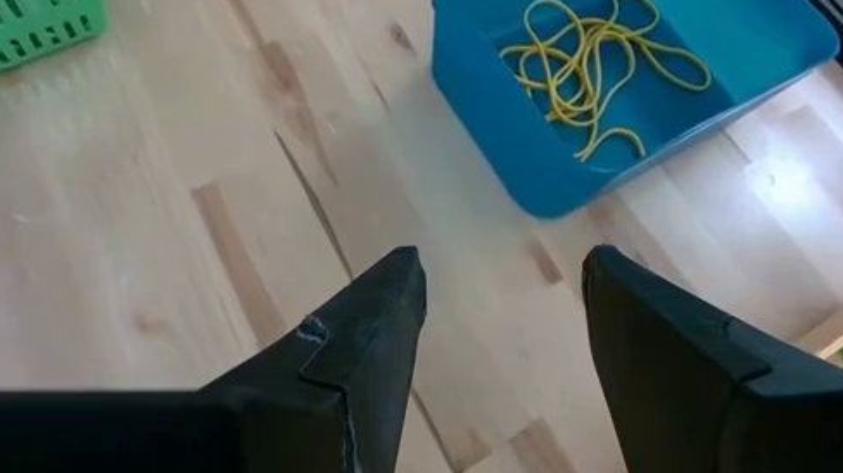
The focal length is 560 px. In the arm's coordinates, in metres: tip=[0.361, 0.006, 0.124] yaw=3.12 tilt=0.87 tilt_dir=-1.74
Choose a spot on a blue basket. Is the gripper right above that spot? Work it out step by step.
Blue basket: pixel (600, 52)
Going straight down, the gripper lands at: (425, 381)
Error right in the image ≈ 0.098 m
Error up in the image ≈ 0.188 m
Image right, in the arm's axes = (cos(yaw), sin(yaw)) = (cos(3.12), sin(3.12)) = (-1.000, 0.022)
Image up, in the arm's axes = (-sin(yaw), cos(yaw)) = (-0.022, -1.000)
Move = error right * image right + error up * image up = 0.098 * (-1.000, 0.022) + 0.188 * (-0.022, -1.000) = (-0.102, -0.186) m
Target = tip + move = (0.361, 0.006) + (-0.102, -0.186) = (0.259, -0.180) m
Length of the move = sqrt((-0.102)^2 + (-0.186)^2) = 0.212 m
Lined up (within 0.02 m)? 0.212 >= 0.02, so no
